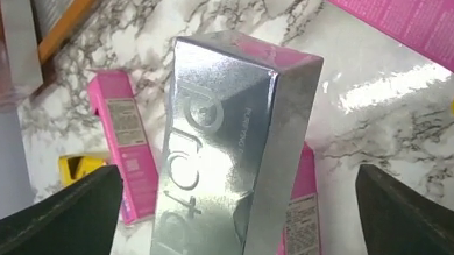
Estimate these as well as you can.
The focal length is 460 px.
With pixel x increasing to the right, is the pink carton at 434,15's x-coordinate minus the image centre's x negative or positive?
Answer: positive
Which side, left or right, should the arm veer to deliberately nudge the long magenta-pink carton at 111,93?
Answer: left
